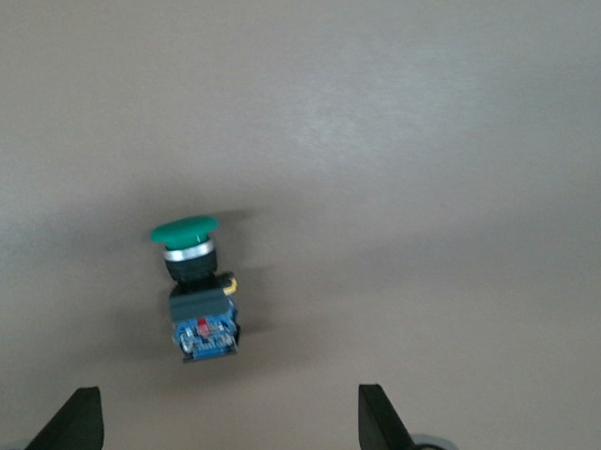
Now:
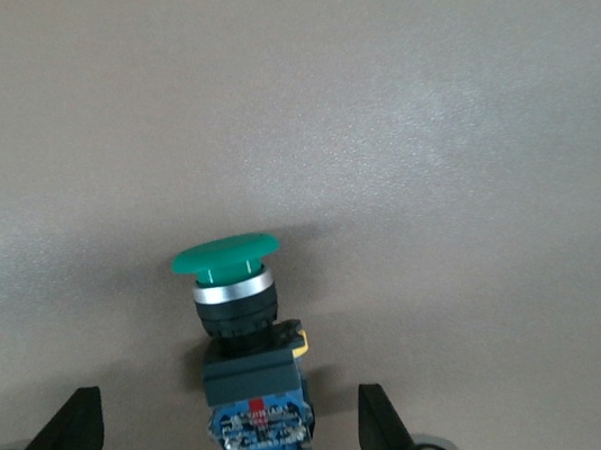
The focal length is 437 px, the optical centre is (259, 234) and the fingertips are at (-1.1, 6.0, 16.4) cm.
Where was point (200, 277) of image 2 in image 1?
[168, 244]
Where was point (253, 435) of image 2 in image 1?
[200, 341]
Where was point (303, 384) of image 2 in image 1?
[232, 310]
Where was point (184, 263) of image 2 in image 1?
[157, 236]
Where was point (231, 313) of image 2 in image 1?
[186, 267]
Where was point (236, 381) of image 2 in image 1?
[189, 307]
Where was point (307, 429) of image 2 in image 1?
[233, 338]
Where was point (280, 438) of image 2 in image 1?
[217, 343]
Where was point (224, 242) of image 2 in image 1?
[183, 221]
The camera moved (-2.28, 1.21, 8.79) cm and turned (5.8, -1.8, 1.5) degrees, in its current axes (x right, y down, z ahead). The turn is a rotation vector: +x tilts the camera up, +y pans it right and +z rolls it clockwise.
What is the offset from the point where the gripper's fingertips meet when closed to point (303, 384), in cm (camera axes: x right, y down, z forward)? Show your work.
Same point in image 1: (232, 310)
Lens distortion: small
With the camera's turn undone = (232, 310) rotated by (-5.8, 1.8, -1.5) degrees = (248, 357)
Shift in x = 248 - 303 = -55 px
Pixels from centre = 248 - 259 = -11 px
Depth = (focal length × move right - pixels from centre × move ahead) / shift = (437 × (-2.28) - (-11) × 8.79) / (-55) = (-996.36 - (-96.69)) / (-55) = -899.67 / (-55) = 16.4 cm
Right of the camera = (x - centre x) × depth / focal length = (303 - 259) × 16.4 / 437 = 1.7 cm
Down from the camera = (y - centre y) × depth / focal length = (384 - 234) × 16.4 / 437 = 5.6 cm
From the fingertips = (right, down, depth) - fingertips = (1.7, 5.6, 16.4) - (-1.1, 6.0, 16.4) = (2.8, -0.4, 0.0) cm
Between the fingers? maybe
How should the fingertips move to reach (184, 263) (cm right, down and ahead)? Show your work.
Same point in image 1: (157, 236)
Lens distortion: small, but there's too little parallax to triangulate reliably
Depth ≈ 15.0 cm
Right of the camera = (x - centre x) × depth / focal length = (184 - 259) × 15.0 / 437 = -2.6 cm
Down from the camera = (y - centre y) × depth / focal length = (263 - 234) × 15.0 / 437 = 1.0 cm
From the fingertips = (right, down, depth) - fingertips = (-2.6, 1.0, 15.0) - (-1.1, 6.0, 16.4) = (-1.5, -5.0, -1.4) cm
Between the fingers? no
